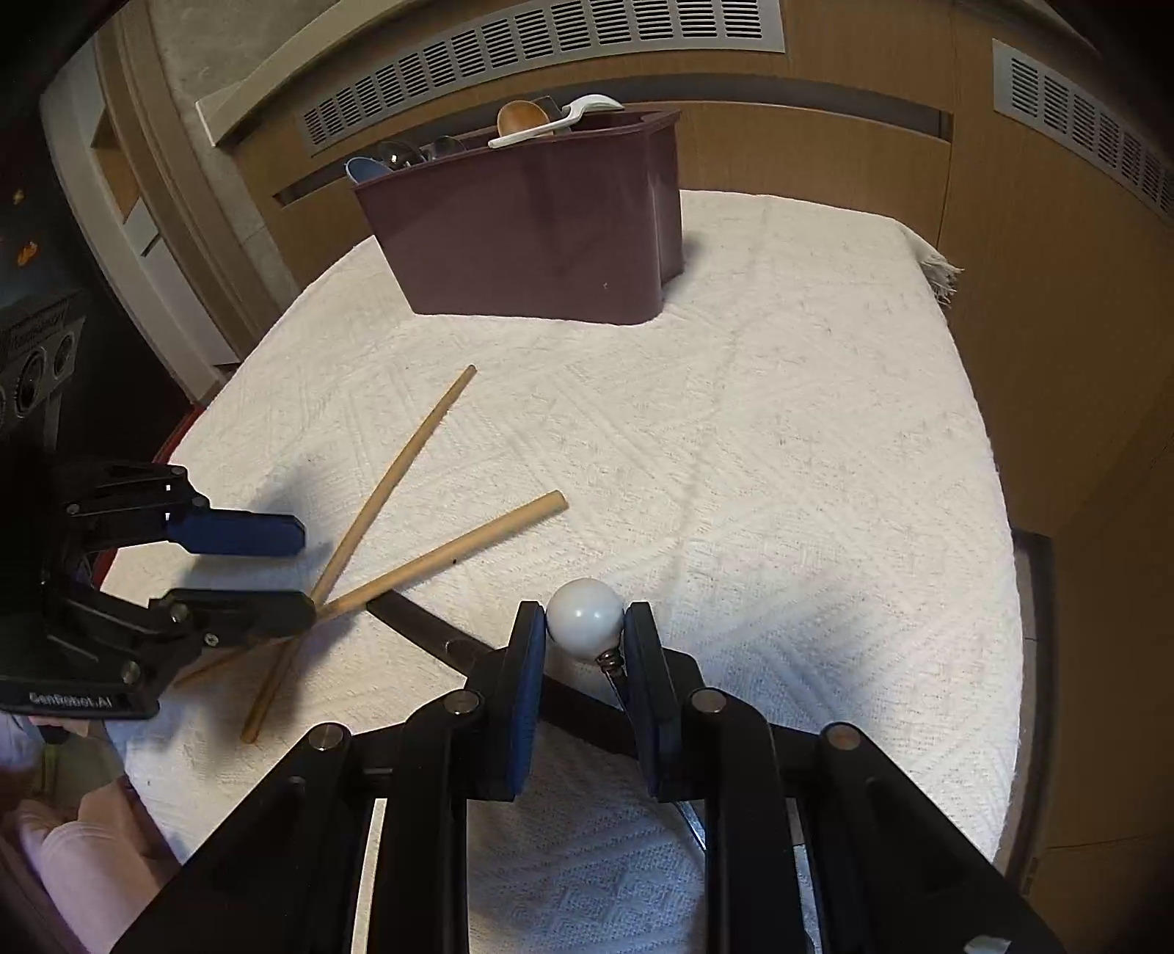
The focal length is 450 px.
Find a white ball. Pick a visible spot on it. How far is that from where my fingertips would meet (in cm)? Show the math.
Where the fingertips would meet: pixel (588, 622), depth ≈ 12.9 cm
White ball: pixel (585, 610), depth ≈ 11.6 cm
Forward = object depth - fingertip depth = 11.6 - 12.9 = -1.3 cm
Right of the fingertips ≈ -0.1 cm
Down from the fingertips ≈ -0.7 cm
Total distance = √(forward² + right² + down²) = √((-1.3)² + (-0.1)² + (-0.7)²) = 1.5 cm
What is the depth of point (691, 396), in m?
0.18
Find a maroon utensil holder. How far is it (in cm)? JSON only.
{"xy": [544, 221], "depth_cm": 18.6}
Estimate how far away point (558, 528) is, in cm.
16.0
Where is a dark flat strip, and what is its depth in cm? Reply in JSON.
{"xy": [426, 624], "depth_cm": 14.1}
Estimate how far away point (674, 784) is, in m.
0.07
